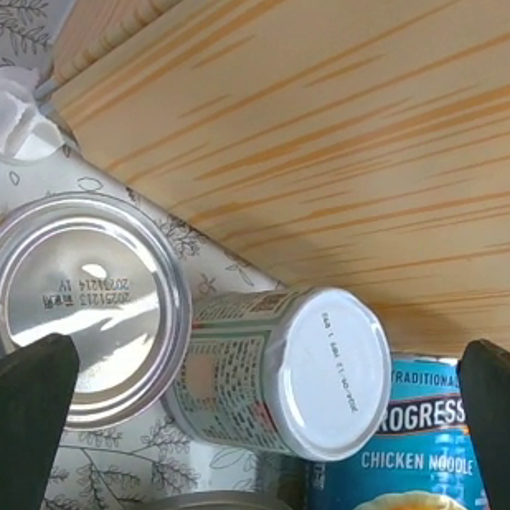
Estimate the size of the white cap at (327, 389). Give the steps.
Real size ≈ 6.2 cm
Edge pixels: (327, 289), (327, 459)
Size in pixels = 459 − 289 = 170 px
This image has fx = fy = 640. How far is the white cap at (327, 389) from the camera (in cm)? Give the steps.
Depth = focal length × real size / size in pixels = 640 × 6.2 / 170 = 23.3 cm
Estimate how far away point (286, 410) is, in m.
0.223
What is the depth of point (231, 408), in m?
0.240
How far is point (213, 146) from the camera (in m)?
0.214
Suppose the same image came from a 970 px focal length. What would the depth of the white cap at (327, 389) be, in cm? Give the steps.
Depth = focal length × real size / size in pixels = 970 × 6.2 / 170 = 35.4 cm
